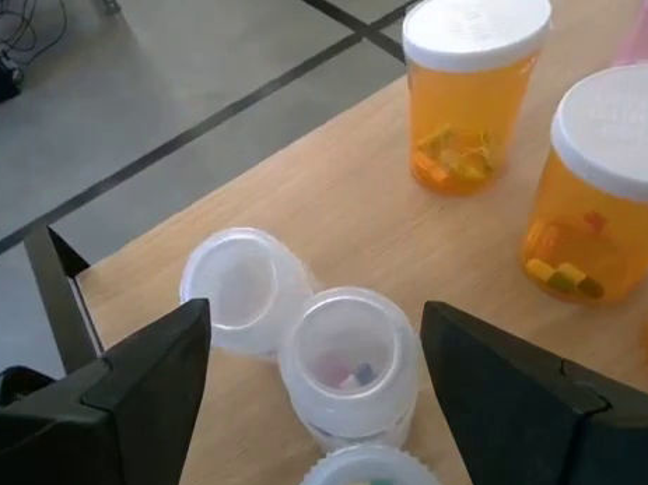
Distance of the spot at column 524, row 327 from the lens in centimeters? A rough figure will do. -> 16 centimeters or so.
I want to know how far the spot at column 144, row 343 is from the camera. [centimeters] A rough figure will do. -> Maybe 8 centimeters.
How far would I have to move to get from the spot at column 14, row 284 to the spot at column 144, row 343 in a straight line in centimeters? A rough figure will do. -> Just about 172 centimeters.
